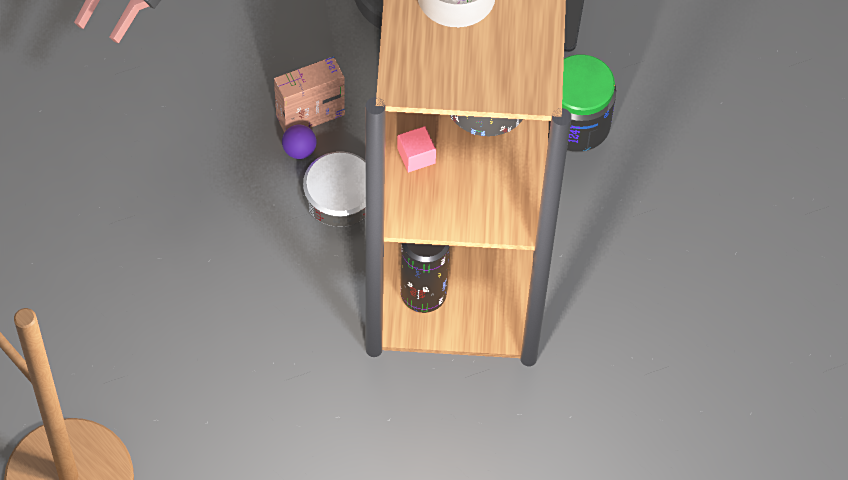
1. What's the camera depth reading for the spot at pixel (166, 309)? Answer in a sentence.
I'd estimate 2.8m.
2. what is distance of the can @ (424, 276) to the camera
Tell me briefly.
Somewhere near 2.8m.
3. I'd like the distance from the camera to the block @ (416, 149). Tell me briefly.
Estimated at 2.6m.
